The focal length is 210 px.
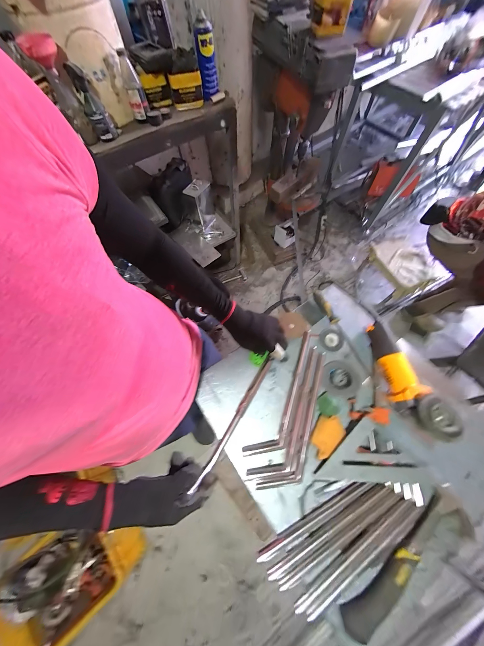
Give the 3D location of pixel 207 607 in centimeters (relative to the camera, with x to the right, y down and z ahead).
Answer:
(-17.0, 142.2, 103.4)

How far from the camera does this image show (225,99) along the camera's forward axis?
33.73 inches

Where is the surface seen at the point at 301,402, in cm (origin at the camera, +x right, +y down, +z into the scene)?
(15.2, 20.2, 52.6)

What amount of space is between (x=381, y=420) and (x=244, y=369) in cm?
34.2

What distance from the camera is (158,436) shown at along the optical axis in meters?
0.42

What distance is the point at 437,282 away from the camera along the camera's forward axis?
1.60 m

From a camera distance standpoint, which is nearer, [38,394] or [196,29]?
[38,394]

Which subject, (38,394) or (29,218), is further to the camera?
(38,394)

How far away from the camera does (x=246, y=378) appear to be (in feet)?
1.85

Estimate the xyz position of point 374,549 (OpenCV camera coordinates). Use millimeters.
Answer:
(266, 454, 415)

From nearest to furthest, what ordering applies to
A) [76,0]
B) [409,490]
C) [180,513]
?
[180,513] < [409,490] < [76,0]

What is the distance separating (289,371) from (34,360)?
51.1cm

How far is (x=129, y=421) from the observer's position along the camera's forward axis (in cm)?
30.1

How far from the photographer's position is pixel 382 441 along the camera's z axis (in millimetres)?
480

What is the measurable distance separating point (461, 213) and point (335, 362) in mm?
1146

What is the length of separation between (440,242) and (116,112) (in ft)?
5.28

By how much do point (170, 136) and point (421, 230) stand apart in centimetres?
242.6

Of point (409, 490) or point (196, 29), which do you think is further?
point (196, 29)

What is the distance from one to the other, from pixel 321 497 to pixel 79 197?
0.65 meters

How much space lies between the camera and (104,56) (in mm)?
652

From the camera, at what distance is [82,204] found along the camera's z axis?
203 millimetres

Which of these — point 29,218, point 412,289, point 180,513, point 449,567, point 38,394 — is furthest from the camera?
point 412,289

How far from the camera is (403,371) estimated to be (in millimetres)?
491
